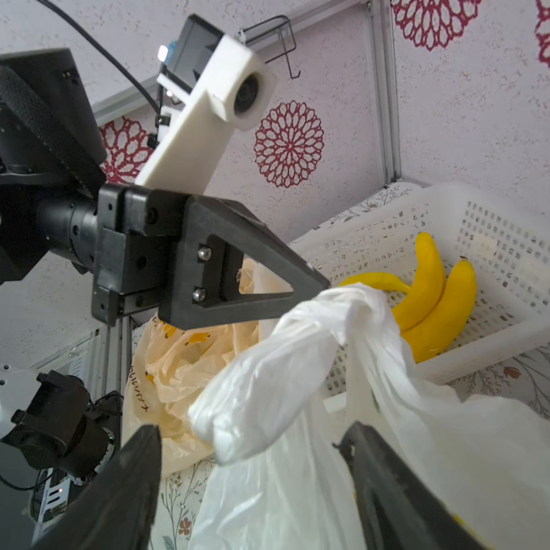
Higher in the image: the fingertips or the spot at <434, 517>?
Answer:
the fingertips
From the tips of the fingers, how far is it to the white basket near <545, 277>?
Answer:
approximately 43.1 cm
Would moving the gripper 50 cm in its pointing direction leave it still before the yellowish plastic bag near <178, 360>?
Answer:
no
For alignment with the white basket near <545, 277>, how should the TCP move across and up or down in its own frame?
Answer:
right by 33.6 cm, then down by 8.1 cm
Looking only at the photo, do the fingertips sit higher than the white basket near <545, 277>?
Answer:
no
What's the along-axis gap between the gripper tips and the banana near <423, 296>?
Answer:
approximately 27.4 cm
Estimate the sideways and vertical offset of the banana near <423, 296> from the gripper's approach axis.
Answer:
right by 20.9 cm, then down by 11.5 cm
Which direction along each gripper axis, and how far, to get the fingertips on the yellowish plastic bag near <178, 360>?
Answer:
left by 10.5 cm, then down by 19.5 cm, then forward by 25.2 cm
